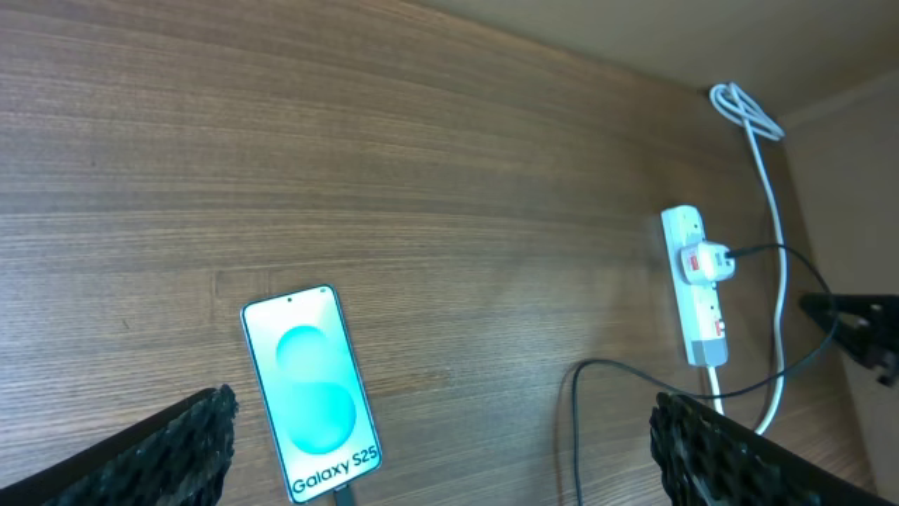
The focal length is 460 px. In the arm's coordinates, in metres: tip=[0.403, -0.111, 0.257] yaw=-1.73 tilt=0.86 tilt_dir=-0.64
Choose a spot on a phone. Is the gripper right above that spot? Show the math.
Phone: at (295, 328)
Going straight down, the gripper lands at: (268, 393)
Gap right in the picture: about 0.014 m
Gap up in the picture: about 0.046 m
Picture right, in the arm's axes = (cos(yaw), sin(yaw)) = (cos(-1.73), sin(-1.73)) = (-0.159, -0.987)
Picture up, in the arm's axes = (-sin(yaw), cos(yaw)) = (0.987, -0.159)
Move = gap right * picture right + gap up * picture up = 0.014 * (-0.159, -0.987) + 0.046 * (0.987, -0.159) = (0.043, -0.021) m
Target = tip + move = (0.403, -0.111) + (0.043, -0.021) = (0.446, -0.132) m
Length of the move = sqrt(0.043^2 + (-0.021)^2) = 0.048 m
Lined up (within 0.02 m)? 0.048 >= 0.02, so no
